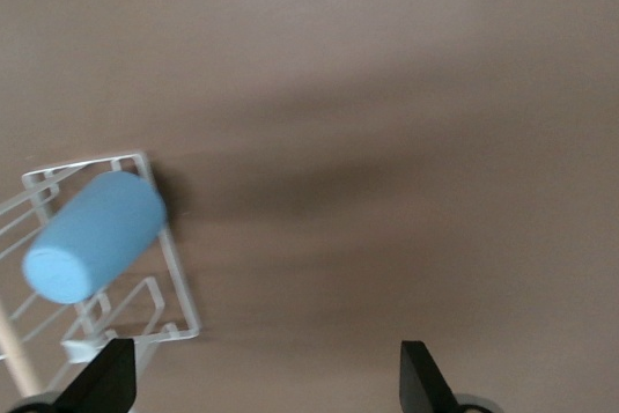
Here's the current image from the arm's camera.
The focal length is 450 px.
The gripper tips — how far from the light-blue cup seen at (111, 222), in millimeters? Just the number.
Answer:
252
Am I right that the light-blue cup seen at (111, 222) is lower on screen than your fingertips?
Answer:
no
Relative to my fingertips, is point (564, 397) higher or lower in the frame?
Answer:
lower
